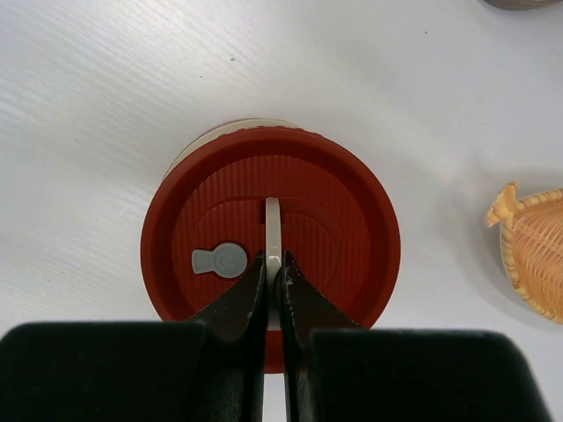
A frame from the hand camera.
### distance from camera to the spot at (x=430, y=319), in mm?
approx. 296 millimeters

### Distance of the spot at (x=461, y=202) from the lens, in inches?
approx. 10.5 inches

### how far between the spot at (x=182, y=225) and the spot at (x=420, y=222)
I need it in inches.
approx. 7.3 inches

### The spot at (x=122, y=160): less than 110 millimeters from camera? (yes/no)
no

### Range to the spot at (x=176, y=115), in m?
approx. 0.208 meters

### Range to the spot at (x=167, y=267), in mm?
approx. 156 millimeters

